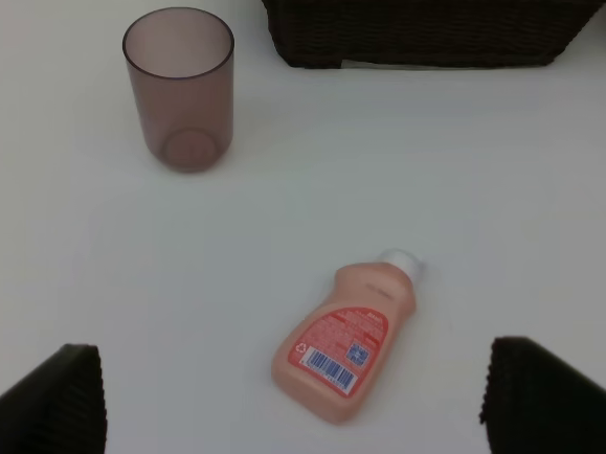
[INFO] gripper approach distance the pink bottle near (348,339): 7.9 in
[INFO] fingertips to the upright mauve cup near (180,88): 11.3 in
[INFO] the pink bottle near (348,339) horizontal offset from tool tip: 1.5 in to the right
